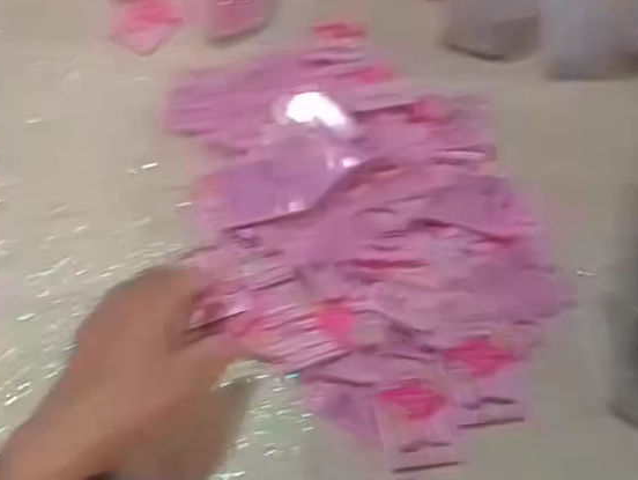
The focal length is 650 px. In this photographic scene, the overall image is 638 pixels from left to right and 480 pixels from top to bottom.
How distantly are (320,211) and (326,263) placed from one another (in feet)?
0.12

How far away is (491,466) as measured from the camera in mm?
388

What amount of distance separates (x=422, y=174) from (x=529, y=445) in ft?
0.62

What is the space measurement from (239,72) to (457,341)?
0.26m

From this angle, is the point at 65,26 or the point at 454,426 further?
the point at 65,26

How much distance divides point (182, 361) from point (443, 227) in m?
0.20

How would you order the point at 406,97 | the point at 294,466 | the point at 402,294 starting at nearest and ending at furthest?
the point at 294,466, the point at 402,294, the point at 406,97

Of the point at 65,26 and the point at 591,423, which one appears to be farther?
the point at 65,26

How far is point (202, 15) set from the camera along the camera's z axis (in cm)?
54.2

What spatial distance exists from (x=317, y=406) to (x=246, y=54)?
10.96 inches

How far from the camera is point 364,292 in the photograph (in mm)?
417

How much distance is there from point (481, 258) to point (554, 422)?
0.11m

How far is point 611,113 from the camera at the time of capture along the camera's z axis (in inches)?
21.35

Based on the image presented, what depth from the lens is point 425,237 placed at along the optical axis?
44.2 centimetres

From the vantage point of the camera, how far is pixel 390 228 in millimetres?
440

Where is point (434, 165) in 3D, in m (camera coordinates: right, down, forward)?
(0.076, -0.049, 0.465)

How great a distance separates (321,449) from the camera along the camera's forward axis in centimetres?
38.1

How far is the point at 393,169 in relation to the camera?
1.488 feet

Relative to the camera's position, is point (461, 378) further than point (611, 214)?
No

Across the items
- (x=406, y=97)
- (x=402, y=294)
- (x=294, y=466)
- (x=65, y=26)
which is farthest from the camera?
(x=65, y=26)

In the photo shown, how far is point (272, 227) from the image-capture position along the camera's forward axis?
1.416 ft

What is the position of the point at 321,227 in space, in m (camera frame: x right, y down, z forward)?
(0.001, -0.007, 0.427)

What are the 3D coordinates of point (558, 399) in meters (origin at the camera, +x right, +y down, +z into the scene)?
(0.147, 0.100, 0.413)
